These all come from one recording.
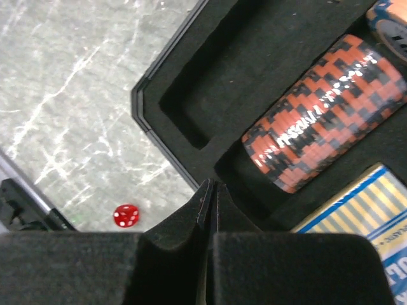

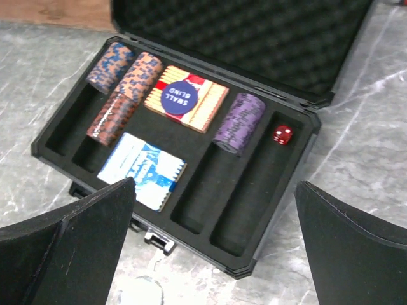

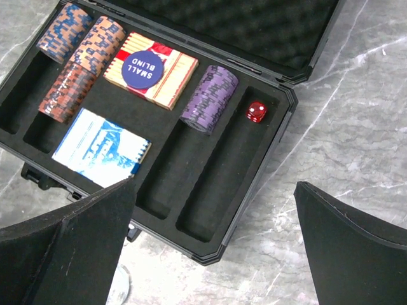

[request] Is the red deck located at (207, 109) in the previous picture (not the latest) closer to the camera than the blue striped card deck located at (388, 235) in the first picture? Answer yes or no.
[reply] no
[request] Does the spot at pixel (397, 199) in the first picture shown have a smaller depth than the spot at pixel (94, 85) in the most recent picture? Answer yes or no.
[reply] yes
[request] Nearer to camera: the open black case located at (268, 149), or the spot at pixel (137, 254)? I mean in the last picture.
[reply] the open black case located at (268, 149)
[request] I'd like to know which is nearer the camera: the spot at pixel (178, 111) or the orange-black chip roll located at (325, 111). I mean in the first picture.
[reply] the orange-black chip roll located at (325, 111)
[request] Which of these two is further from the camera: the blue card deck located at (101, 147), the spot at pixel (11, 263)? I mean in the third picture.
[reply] the blue card deck located at (101, 147)
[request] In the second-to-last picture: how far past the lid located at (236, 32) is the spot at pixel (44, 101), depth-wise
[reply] 5.7 inches
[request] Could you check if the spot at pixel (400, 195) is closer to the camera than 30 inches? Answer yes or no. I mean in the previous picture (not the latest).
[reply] yes
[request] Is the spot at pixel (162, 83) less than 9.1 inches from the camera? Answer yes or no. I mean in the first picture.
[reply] yes
